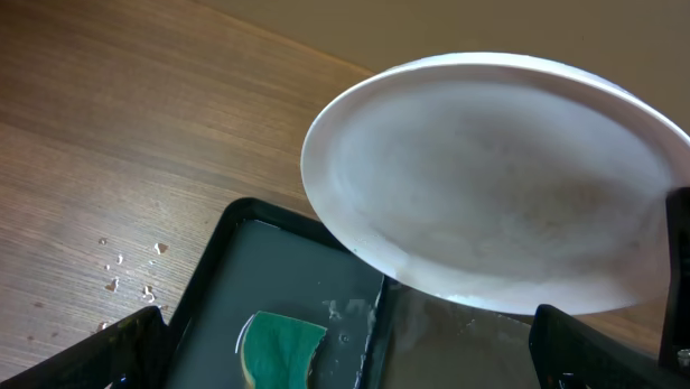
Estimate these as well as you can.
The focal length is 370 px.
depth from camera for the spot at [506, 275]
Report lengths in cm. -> 23.2
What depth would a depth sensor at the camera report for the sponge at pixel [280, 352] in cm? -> 34.0
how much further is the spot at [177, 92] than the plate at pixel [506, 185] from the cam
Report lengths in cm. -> 26.7
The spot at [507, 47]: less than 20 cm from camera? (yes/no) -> no
